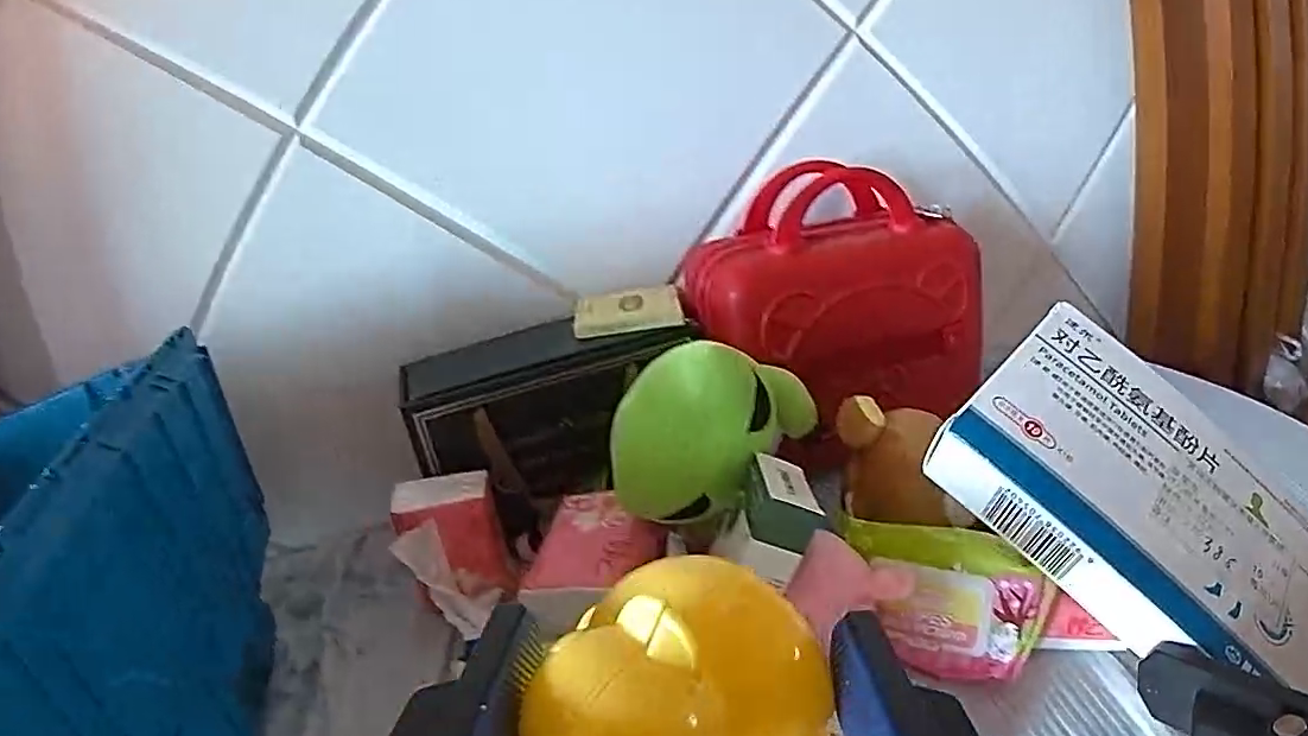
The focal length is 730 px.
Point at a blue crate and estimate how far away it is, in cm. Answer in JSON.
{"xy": [96, 649], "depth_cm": 26.2}
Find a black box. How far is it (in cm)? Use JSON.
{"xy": [518, 408], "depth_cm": 62.8}
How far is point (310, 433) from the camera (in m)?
0.709
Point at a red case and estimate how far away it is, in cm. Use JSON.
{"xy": [868, 300], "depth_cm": 65.2}
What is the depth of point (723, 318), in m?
0.643
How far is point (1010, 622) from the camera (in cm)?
44.6
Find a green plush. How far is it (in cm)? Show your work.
Location: (703, 408)
Endpoints: (621, 504), (762, 365)
Span in the image = sqrt((762 - 621)^2 + (504 - 365)^2) = 198 px
Physical span ≈ 13.4 cm
Depth = focal length * physical span / span in the image = 730 * 13.4 / 198 = 49.4 cm
